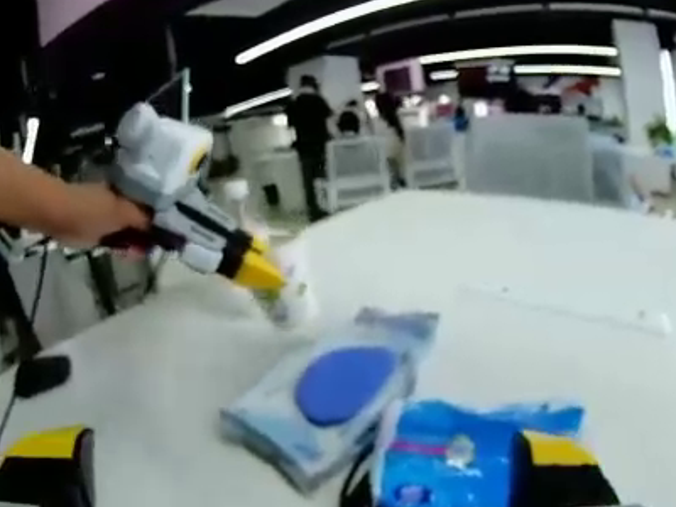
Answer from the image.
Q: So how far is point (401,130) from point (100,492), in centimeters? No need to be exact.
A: Approximately 305 centimeters.
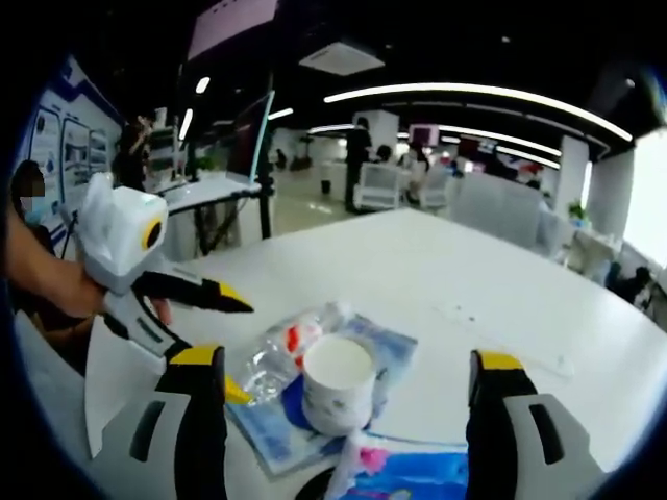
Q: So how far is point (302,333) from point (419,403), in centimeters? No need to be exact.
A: Approximately 15 centimeters.
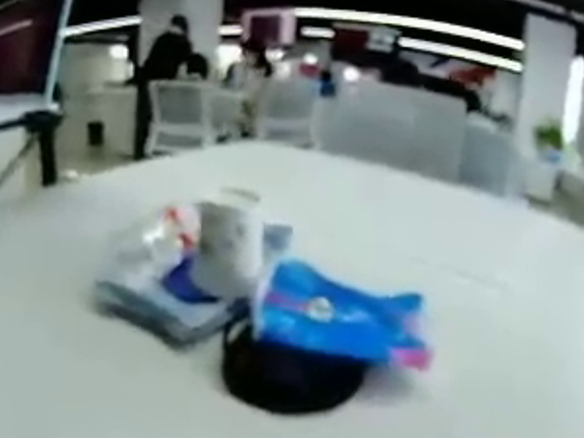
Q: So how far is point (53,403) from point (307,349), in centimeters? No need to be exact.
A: Approximately 17 centimeters.
